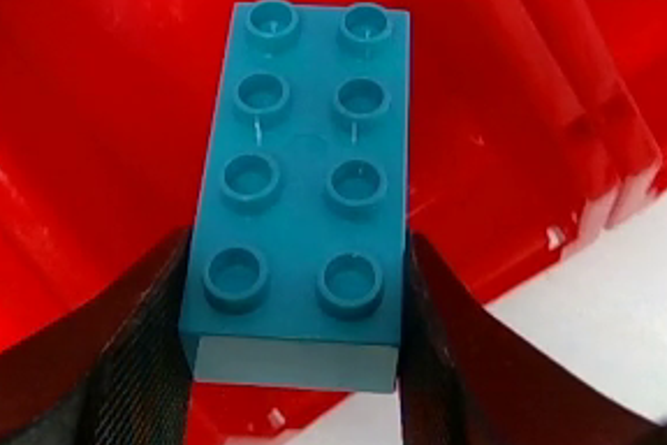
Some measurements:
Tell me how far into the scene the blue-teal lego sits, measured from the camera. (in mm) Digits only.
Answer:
124
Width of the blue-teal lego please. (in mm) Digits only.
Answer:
31
